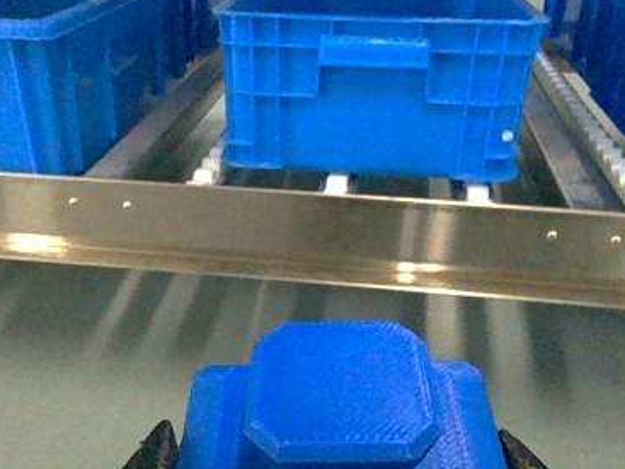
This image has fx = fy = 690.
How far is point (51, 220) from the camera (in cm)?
70.6
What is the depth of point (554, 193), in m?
0.698
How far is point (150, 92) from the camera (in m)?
0.918
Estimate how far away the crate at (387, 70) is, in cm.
66.7
